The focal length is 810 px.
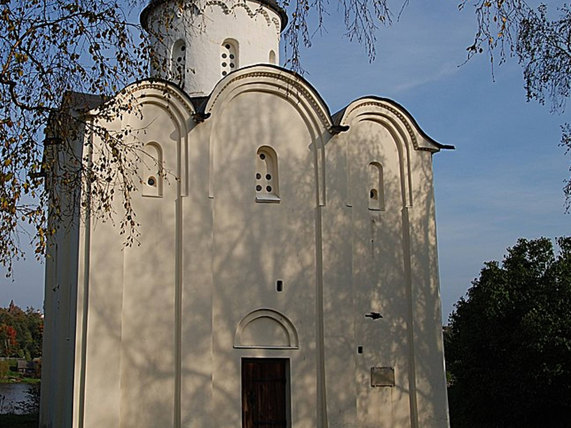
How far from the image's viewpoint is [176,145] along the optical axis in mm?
16428

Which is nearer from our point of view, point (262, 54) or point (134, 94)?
point (134, 94)

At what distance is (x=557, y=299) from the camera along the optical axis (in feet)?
72.9

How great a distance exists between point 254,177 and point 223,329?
10.5 feet

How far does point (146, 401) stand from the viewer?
1534 cm

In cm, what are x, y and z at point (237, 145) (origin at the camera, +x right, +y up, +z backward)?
(-102, 144, -1687)

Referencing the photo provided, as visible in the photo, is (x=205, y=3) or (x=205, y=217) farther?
(x=205, y=3)

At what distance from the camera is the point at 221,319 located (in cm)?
1613

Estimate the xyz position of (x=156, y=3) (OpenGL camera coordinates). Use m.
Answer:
(-1.77, 2.87, -10.85)

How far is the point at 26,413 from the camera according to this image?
26.1 meters

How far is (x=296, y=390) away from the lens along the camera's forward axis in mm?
16308

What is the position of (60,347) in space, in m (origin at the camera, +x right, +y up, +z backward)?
(-4.70, -2.78, -16.97)

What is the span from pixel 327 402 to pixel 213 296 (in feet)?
10.1

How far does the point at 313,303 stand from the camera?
16.8m

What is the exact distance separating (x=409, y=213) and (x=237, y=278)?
420 cm

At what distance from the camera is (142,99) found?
53.3 ft

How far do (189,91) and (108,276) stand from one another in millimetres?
5261

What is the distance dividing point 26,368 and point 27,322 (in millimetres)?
6971

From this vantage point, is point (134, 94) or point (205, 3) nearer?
point (134, 94)

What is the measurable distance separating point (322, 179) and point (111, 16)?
9903mm

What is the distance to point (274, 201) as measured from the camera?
55.3 feet
